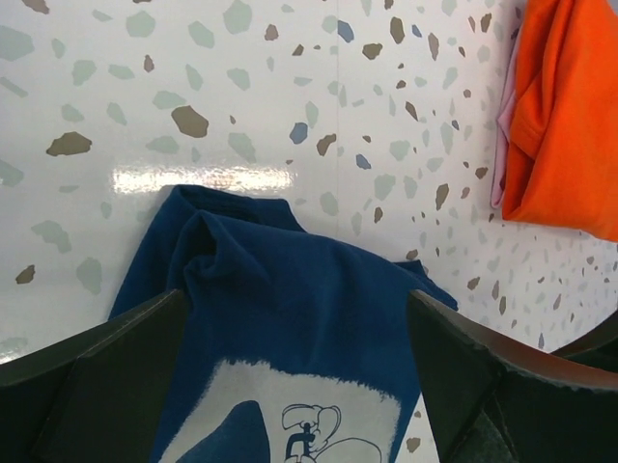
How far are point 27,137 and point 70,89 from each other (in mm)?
31

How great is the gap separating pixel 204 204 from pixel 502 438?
0.614ft

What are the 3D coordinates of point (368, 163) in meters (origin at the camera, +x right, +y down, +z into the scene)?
(0.040, -0.053, 0.283)

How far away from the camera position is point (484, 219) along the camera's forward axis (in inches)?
14.33

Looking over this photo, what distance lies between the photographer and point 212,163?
0.731 feet

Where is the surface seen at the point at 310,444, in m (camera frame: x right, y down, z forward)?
(-0.003, 0.145, 0.258)

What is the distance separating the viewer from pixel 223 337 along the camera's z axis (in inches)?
8.67

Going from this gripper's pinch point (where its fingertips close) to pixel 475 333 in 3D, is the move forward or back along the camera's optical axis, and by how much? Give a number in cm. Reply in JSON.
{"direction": "back", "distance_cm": 5.2}

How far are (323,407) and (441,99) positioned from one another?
0.261 meters

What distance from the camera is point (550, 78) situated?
313mm

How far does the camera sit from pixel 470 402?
0.089 metres

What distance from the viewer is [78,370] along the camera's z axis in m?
0.079

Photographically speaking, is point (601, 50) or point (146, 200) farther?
point (601, 50)

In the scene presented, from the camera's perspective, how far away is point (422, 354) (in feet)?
0.412

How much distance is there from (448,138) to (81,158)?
275 mm

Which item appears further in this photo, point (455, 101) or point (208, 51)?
point (455, 101)

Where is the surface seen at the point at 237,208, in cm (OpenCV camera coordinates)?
(-4.8, -1.6, 23.0)

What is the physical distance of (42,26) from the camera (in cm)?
17.5

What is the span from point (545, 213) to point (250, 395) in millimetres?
296

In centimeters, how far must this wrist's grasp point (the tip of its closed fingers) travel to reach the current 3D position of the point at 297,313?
9.5

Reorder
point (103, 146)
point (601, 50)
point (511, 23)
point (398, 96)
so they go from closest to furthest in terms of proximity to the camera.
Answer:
point (103, 146) < point (398, 96) < point (601, 50) < point (511, 23)

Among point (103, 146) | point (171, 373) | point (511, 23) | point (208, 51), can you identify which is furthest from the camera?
point (511, 23)

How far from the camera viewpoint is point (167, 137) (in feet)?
0.683

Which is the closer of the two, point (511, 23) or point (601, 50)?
point (601, 50)

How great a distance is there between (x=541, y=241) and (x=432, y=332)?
1.241 feet

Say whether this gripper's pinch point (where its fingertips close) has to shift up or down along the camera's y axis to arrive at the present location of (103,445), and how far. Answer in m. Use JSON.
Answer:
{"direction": "down", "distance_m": 0.026}

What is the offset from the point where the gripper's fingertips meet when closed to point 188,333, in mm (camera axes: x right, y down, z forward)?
(-62, 30, 59)
